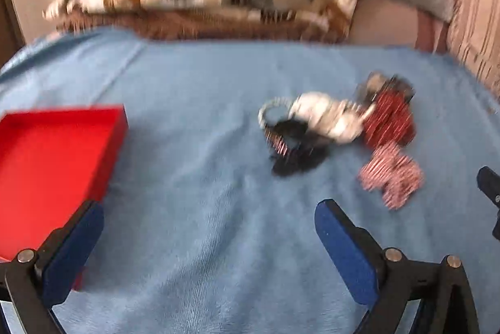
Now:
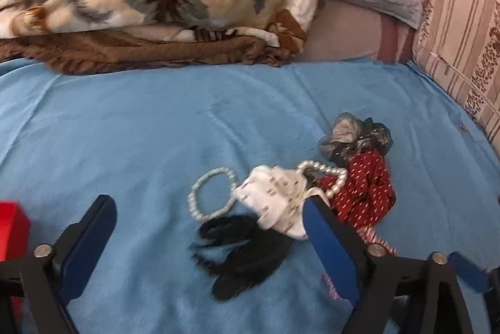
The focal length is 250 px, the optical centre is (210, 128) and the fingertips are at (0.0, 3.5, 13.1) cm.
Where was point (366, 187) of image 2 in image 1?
[388, 115]
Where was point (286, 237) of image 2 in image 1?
[328, 139]
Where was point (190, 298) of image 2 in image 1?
[255, 176]
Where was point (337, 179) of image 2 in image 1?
[367, 110]
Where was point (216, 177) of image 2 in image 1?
[278, 105]
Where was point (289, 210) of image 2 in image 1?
[330, 119]
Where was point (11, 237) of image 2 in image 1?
[113, 135]
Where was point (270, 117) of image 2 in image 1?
[321, 75]
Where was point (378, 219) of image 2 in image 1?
[398, 138]
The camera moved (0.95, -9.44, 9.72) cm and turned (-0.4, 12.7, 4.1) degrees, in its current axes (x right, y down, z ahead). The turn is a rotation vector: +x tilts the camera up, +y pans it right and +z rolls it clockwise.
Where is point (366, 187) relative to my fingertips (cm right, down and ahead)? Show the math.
Match in image 1: (388, 115)
Lens distortion: too large to triangulate
Depth by eye ≈ 21.2 cm
Right of the camera ≈ 15.7 cm
Down from the camera ≈ 6.0 cm
From the fingertips = (right, down, depth) − fingertips = (15.7, 6.0, 21.2) − (0.0, 3.5, 13.1) = (15.7, 2.5, 8.1) cm
Is that point where the fingertips would close? no
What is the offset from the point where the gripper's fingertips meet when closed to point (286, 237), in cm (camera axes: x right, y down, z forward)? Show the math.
Match in image 1: (328, 139)
Lens distortion: too large to triangulate
Depth by eye ≈ 19.9 cm
Right of the camera ≈ 6.7 cm
Down from the camera ≈ 9.6 cm
From the fingertips = (right, down, depth) − fingertips = (6.7, 9.6, 19.9) − (0.0, 3.5, 13.1) = (6.7, 6.1, 6.8) cm
Is that point where the fingertips would close? no
